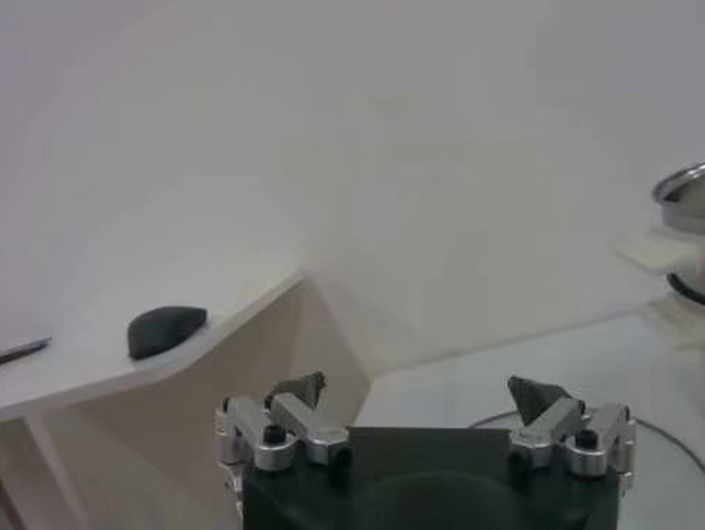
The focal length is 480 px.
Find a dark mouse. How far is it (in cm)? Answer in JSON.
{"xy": [164, 324], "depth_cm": 52.2}
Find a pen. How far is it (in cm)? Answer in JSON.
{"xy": [12, 353], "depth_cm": 87.2}
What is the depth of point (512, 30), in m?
0.620
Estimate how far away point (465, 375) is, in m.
0.682
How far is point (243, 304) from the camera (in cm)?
62.7
